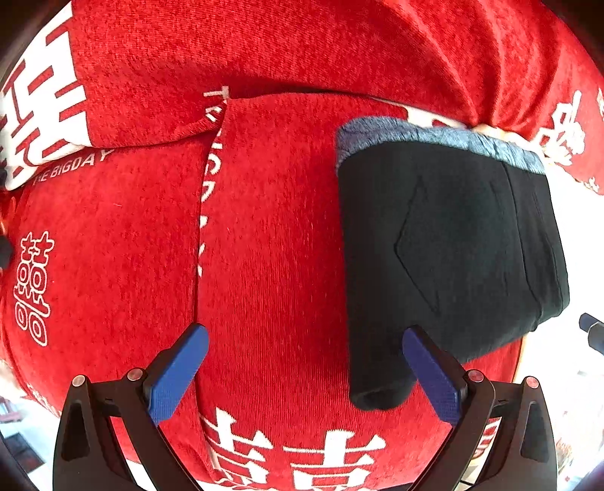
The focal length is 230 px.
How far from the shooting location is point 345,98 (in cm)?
22.0

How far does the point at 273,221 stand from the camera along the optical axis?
22.2 centimetres

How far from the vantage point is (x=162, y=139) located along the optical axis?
246 millimetres

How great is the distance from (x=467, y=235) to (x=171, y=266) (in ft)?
0.938

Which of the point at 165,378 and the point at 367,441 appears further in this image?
the point at 367,441

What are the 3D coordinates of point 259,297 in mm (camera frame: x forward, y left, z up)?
(214, 42, -38)

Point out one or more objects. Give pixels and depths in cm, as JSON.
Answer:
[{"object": "red blanket", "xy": [272, 234], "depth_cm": 22.1}]

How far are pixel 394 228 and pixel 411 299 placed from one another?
0.049m

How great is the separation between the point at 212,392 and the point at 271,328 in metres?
0.102

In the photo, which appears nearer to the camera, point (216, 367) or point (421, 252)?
point (421, 252)

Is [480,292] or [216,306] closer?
[480,292]

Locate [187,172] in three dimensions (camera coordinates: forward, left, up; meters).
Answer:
(0.253, 0.146, 0.106)

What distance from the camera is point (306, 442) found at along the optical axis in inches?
7.40

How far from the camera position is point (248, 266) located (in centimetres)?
22.0

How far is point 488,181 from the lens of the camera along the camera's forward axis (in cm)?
14.6

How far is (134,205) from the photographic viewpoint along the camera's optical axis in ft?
0.769

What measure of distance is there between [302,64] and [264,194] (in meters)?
0.145

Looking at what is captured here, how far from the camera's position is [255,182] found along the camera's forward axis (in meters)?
0.230
